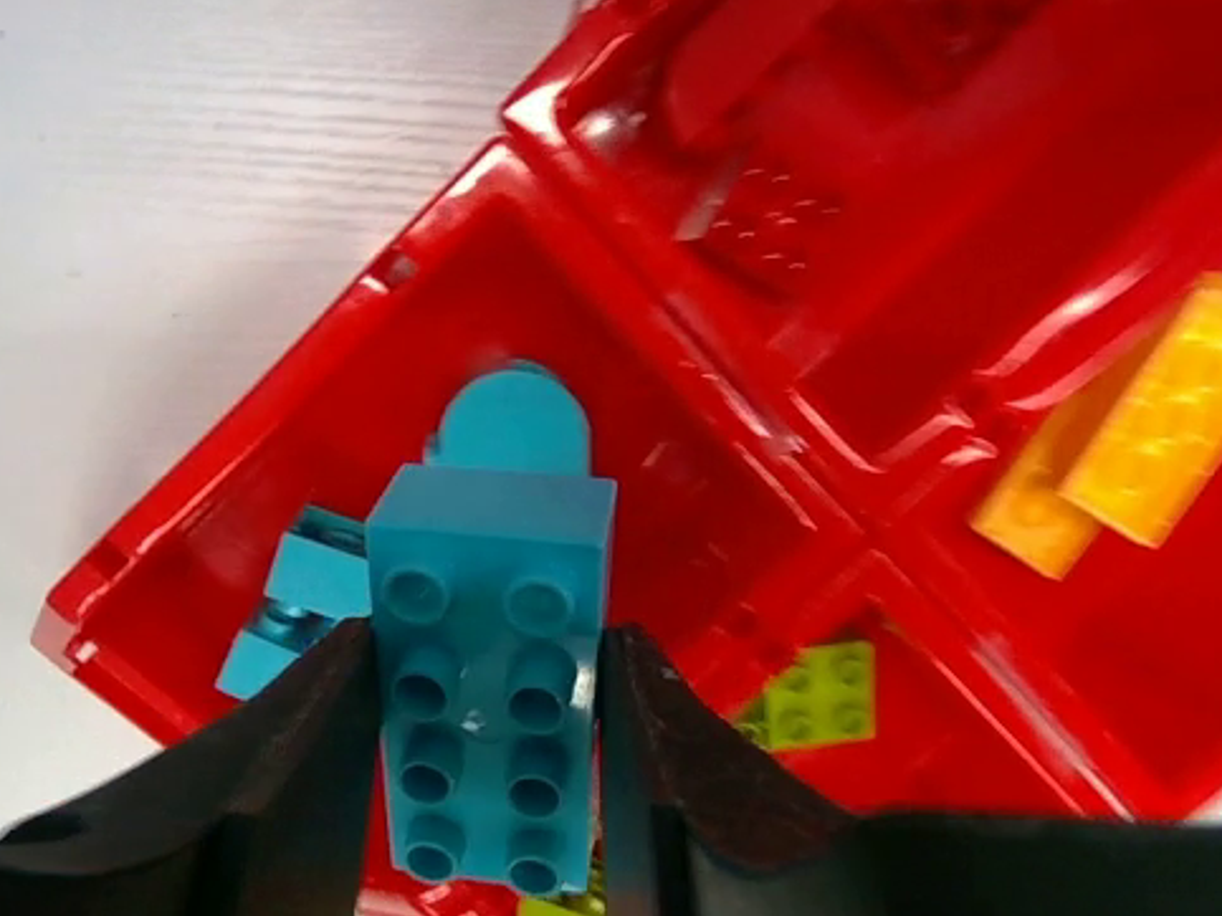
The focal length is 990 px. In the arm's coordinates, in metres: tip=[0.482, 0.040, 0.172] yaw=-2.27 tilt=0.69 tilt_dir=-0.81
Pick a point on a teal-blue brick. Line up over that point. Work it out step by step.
Teal-blue brick: at (489, 681)
Going straight down, the gripper lands at: (479, 644)
Error right in the image ≈ 0.001 m
Error up in the image ≈ -0.002 m
Image right, in the arm's axes = (cos(yaw), sin(yaw)) = (cos(-2.27), sin(-2.27)) = (-0.644, -0.765)
Image up, in the arm's axes = (-sin(yaw), cos(yaw)) = (0.765, -0.644)
Move = error right * image right + error up * image up = 0.001 * (-0.644, -0.765) + (-0.002) * (0.765, -0.644) = (-0.002, 0.001) m
Target = tip + move = (0.482, 0.040) + (-0.002, 0.001) = (0.480, 0.041) m
Distance to move = sqrt((-0.002)^2 + 0.001^2) = 0.002 m
Lined up before the move (within 0.02 m)? 0.002 < 0.02, so yes
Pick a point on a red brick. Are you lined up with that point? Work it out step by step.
Red brick: at (780, 223)
Going straight down, the gripper lands at: (479, 644)
Error right in the image ≈ 0.090 m
Error up in the image ≈ 0.077 m
Image right, in the arm's axes = (cos(yaw), sin(yaw)) = (cos(-2.27), sin(-2.27)) = (-0.644, -0.765)
Image up, in the arm's axes = (-sin(yaw), cos(yaw)) = (0.765, -0.644)
Move = error right * image right + error up * image up = 0.090 * (-0.644, -0.765) + 0.077 * (0.765, -0.644) = (0.001, -0.118) m
Target = tip + move = (0.482, 0.040) + (0.001, -0.118) = (0.483, -0.078) m
Distance to move = sqrt(0.001^2 + (-0.118)^2) = 0.118 m
Lined up (within 0.02 m)? 0.118 >= 0.02, so no
